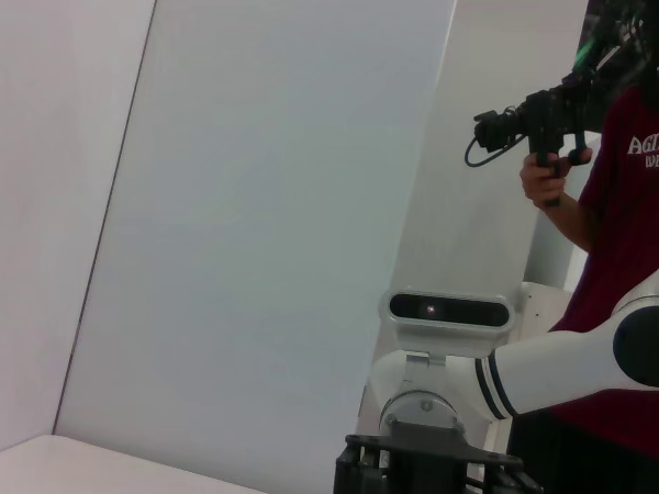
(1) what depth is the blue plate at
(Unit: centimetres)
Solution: Not in the image.
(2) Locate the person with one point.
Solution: column 626, row 170
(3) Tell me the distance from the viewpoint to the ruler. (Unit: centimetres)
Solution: Can't see any ruler.
